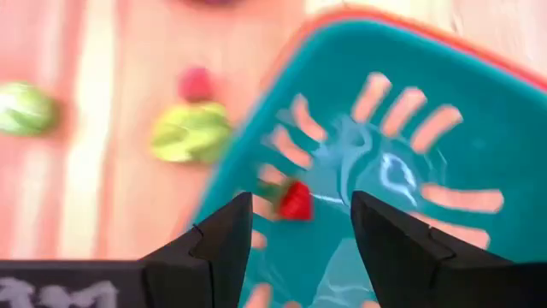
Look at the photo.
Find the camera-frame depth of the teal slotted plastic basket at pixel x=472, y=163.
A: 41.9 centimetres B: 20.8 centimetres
B: 20.8 centimetres
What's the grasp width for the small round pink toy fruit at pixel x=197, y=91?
2.9 centimetres
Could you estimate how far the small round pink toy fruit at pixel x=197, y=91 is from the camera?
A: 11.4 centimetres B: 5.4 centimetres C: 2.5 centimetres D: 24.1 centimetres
D: 24.1 centimetres
